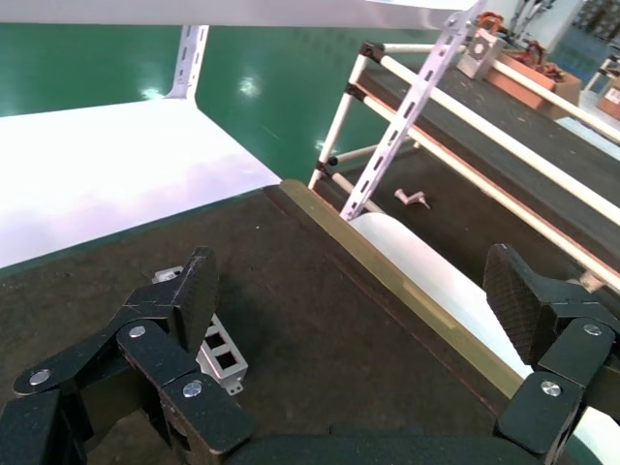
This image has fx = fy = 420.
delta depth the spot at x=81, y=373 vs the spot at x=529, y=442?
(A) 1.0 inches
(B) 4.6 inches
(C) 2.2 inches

A

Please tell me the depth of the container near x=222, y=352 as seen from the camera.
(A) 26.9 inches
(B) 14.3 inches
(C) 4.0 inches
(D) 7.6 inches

B

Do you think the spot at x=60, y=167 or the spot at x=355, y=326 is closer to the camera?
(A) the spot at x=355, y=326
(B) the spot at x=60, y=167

A

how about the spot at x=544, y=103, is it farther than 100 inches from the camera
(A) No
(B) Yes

A

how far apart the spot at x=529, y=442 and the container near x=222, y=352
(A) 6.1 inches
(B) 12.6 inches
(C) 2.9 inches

B

